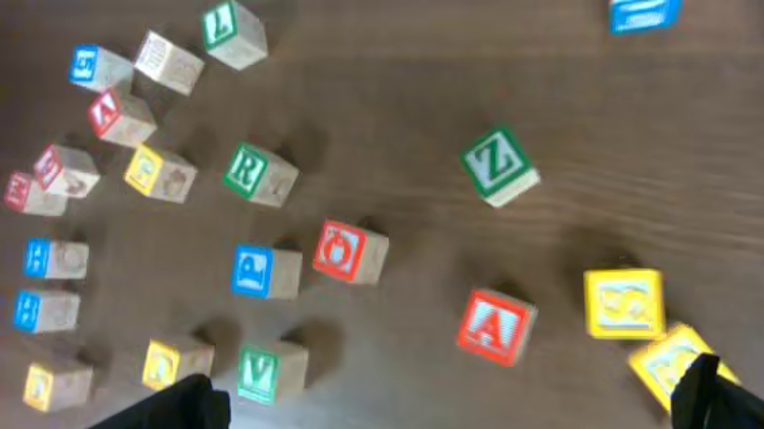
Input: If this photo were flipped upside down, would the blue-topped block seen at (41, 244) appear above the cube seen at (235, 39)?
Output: yes
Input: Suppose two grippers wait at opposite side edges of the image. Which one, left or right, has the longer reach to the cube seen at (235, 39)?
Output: right
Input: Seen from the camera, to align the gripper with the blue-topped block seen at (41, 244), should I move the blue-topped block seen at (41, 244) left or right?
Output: right
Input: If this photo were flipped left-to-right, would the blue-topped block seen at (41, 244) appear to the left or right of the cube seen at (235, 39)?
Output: right
